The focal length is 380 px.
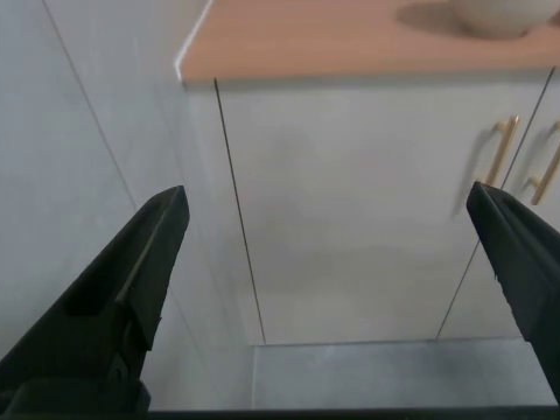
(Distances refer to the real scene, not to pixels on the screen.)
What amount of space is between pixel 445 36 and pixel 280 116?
20.7 cm

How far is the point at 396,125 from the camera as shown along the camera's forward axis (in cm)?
42.3

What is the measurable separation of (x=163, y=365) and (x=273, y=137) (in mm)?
265

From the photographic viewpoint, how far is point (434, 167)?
0.461 metres

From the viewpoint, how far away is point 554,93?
0.394m

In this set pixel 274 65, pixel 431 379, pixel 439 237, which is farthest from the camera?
pixel 431 379

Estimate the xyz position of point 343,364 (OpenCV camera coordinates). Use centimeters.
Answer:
(15.5, 37.5, 91.2)

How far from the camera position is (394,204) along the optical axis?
0.500 meters

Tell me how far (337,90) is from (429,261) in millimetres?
325

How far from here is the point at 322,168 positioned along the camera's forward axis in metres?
0.464

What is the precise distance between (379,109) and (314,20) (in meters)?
0.165

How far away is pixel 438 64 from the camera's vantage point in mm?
364

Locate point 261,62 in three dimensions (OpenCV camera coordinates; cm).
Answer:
(-1.7, -14.3, 37.2)

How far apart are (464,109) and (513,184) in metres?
0.147

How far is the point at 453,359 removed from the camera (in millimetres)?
898

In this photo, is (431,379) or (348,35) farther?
(431,379)

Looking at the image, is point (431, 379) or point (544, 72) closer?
point (544, 72)

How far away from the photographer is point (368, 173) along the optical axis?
0.467 metres

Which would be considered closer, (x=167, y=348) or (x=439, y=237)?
(x=167, y=348)

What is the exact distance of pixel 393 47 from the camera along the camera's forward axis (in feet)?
1.279

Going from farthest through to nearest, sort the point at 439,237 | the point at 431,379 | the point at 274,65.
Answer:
the point at 431,379 → the point at 439,237 → the point at 274,65

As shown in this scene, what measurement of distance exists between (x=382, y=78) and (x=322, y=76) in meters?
0.062

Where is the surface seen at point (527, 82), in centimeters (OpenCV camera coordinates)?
(26.2, -13.5, 38.6)
